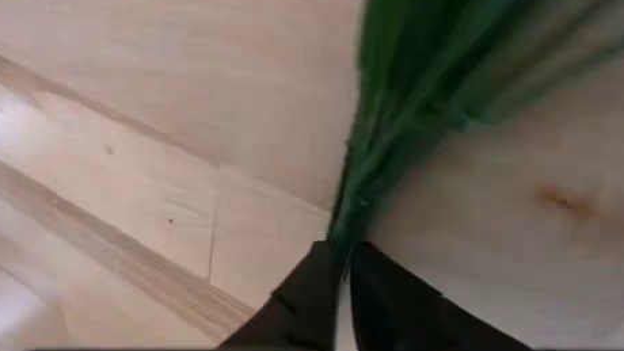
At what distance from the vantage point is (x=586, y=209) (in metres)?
0.083

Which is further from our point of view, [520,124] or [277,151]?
[277,151]

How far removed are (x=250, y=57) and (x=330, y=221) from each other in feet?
0.146

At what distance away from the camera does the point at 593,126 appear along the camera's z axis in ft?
0.252

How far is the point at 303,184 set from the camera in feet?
0.362

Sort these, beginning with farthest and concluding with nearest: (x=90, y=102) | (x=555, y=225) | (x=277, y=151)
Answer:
(x=90, y=102) → (x=277, y=151) → (x=555, y=225)

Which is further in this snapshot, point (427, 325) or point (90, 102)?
point (90, 102)

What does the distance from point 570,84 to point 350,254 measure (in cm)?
5.6

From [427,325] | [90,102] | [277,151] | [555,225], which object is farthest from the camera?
[90,102]

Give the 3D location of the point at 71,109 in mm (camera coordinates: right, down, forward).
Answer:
(-79, -22, 140)

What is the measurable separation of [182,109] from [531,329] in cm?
10.1

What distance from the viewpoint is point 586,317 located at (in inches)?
3.60

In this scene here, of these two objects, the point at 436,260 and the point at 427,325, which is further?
the point at 436,260

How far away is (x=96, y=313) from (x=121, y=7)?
139mm

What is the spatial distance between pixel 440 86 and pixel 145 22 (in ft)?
0.249

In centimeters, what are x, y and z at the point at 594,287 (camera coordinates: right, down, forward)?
(5.6, 2.2, 8.8)

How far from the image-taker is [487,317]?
0.334 ft

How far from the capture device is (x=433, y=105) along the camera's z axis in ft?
0.287

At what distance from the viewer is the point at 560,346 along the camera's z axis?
0.316 ft

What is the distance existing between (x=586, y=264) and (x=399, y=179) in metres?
0.040

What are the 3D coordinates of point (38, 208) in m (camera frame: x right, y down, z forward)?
(-0.113, 0.013, 0.176)

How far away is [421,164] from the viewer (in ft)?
0.309

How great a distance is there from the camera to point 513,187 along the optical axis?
8.7 centimetres
